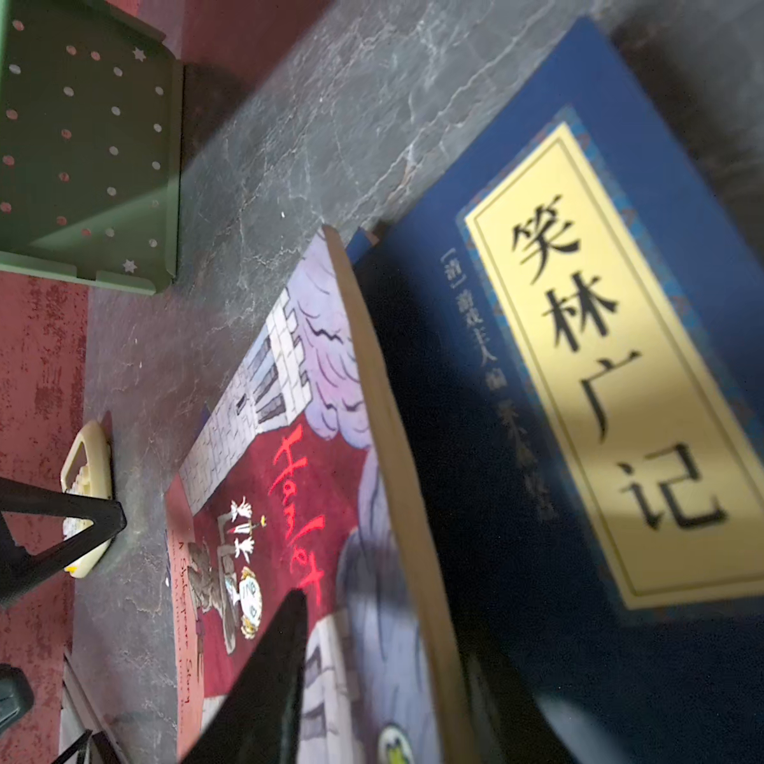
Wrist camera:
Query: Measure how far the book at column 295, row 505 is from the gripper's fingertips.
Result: 0.039 metres.
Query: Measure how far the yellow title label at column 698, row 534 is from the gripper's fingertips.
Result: 0.065 metres.
